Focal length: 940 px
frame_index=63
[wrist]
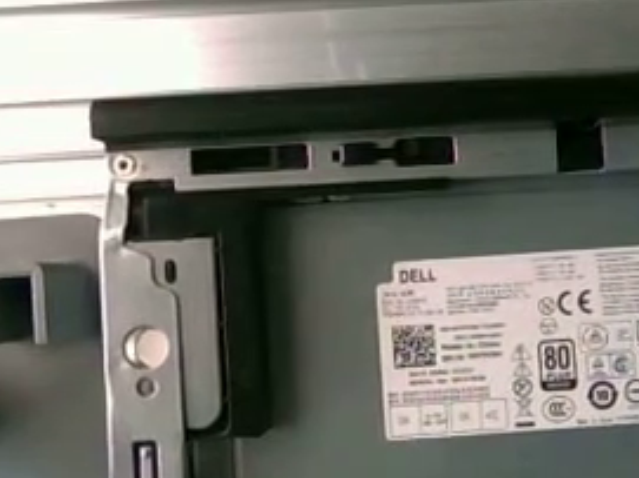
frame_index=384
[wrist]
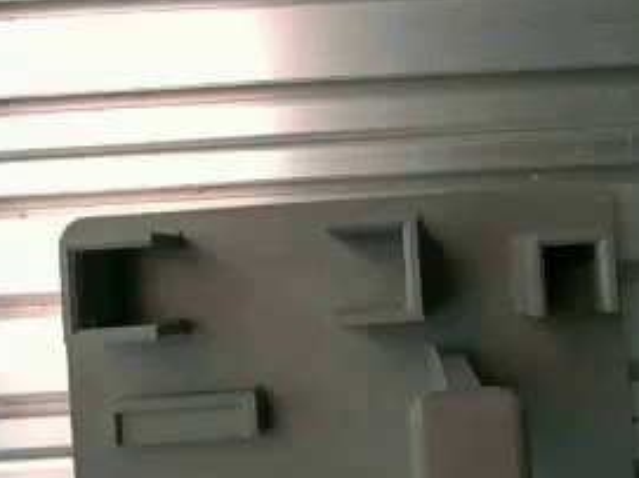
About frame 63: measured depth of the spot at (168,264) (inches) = 8.5
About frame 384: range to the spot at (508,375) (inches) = 14.2
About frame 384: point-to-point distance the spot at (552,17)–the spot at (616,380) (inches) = 5.8
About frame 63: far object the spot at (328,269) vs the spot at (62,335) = spot at (62,335)
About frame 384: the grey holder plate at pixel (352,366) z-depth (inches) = 14.4
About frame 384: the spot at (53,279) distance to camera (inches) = 15.3
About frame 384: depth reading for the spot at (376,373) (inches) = 14.4
